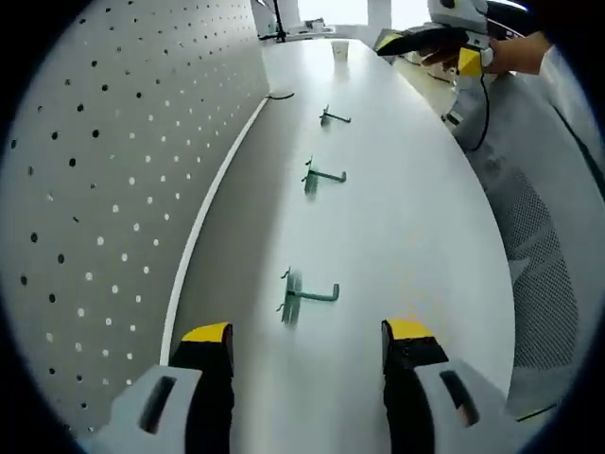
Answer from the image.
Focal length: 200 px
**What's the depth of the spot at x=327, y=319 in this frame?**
That's 143 mm.

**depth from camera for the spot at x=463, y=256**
149 mm from the camera.

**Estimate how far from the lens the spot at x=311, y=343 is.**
It's roughly 135 mm from the lens.

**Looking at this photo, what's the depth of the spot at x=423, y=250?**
160 mm from the camera.

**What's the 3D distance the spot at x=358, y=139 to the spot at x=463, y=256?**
Around 197 mm.

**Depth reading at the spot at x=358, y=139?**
About 247 mm.

